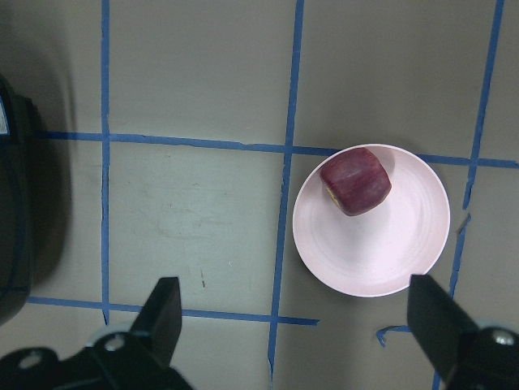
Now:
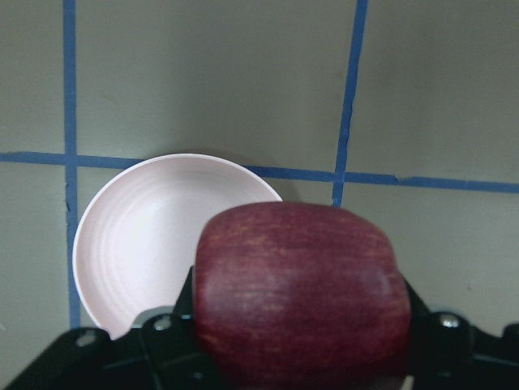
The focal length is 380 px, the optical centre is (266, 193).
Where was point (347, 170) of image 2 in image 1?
[484, 157]
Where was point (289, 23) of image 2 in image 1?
[447, 52]
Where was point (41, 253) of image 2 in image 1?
[263, 214]
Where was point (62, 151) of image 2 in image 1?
[284, 143]
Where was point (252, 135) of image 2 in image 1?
[415, 132]
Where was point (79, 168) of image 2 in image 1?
[293, 155]
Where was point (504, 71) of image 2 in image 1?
out of view
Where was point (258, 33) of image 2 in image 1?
[424, 60]
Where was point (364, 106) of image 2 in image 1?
[499, 110]
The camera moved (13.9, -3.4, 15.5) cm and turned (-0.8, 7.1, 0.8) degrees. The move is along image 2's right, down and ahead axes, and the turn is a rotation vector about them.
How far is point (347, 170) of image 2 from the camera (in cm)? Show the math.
Match in image 1: (484, 157)
Lens distortion: small
With the camera's turn undone = (484, 157) rotated by (0.8, -7.1, -0.8) degrees = (425, 151)
Disparity in x = 425 - 347 = 78 px
Pixels from centre = 425 - 266 = 159 px
Depth = (focal length × move right - pixels from centre × move ahead) / disparity = (380 × 13.9 - 159 × 15.5) / 78 = (5282 - 2464.5) / 78 = 2817.5 / 78 = 36.1 cm
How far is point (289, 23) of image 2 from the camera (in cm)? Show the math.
Match in image 1: (447, 52)
Lens distortion: small
With the camera's turn undone = (447, 52) rotated by (0.8, -7.1, -0.8) degrees = (391, 51)
Disparity in x = 391 - 289 = 102 px
Pixels from centre = 391 - 266 = 125 px
Depth = (focal length × move right - pixels from centre × move ahead) / disparity = (380 × 13.9 - 125 × 15.5) / 102 = (5282 - 1937.5) / 102 = 3344.5 / 102 = 32.8 cm
